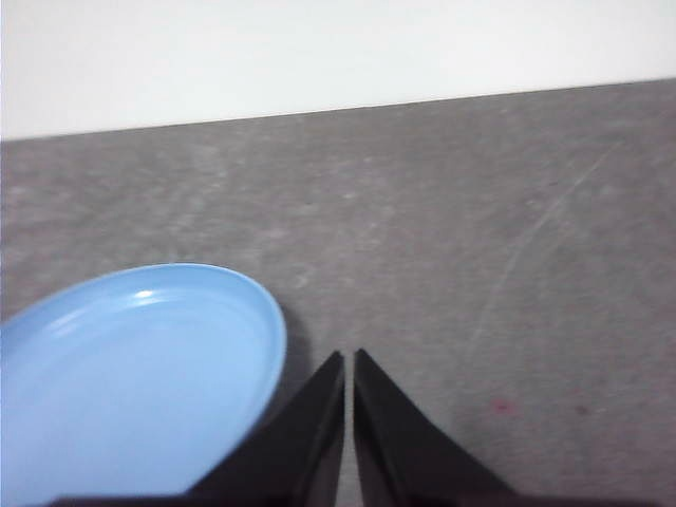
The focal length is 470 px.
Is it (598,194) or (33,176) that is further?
(33,176)

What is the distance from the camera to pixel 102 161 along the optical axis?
625mm

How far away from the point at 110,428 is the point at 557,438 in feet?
0.753

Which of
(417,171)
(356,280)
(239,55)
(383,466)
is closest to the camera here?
(383,466)

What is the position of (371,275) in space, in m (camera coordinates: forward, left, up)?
(0.352, -0.018, -0.017)

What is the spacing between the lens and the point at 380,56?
659 mm

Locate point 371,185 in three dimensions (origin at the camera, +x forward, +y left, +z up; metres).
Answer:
(0.479, -0.025, 0.067)

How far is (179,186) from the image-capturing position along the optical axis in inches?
20.87

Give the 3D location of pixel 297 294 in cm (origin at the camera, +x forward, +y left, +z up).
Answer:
(34.3, 3.5, -3.0)

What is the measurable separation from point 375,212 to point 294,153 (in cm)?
19.0

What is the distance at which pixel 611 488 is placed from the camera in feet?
0.672

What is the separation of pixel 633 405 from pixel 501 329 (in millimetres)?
78

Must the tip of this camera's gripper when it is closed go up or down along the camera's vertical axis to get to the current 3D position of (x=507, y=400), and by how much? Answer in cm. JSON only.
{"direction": "down", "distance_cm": 4.8}

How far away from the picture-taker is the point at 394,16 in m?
0.630

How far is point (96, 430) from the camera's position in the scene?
10.15 inches

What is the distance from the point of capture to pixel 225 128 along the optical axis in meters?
0.684

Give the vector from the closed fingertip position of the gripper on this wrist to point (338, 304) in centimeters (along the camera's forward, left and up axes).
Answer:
(20.5, 0.6, -0.7)

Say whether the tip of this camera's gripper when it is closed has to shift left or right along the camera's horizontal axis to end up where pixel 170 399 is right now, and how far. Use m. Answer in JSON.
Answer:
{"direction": "left", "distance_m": 0.100}

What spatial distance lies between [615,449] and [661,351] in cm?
7.6

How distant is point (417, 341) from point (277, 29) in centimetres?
52.0

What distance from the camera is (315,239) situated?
404mm

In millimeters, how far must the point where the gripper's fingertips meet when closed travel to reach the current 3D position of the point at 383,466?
45

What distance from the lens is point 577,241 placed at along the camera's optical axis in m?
0.358

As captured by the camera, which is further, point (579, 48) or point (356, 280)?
point (579, 48)

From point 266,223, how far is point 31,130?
0.542m

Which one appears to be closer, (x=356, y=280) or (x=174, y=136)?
(x=356, y=280)

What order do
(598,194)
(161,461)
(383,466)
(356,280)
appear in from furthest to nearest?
1. (598,194)
2. (356,280)
3. (161,461)
4. (383,466)
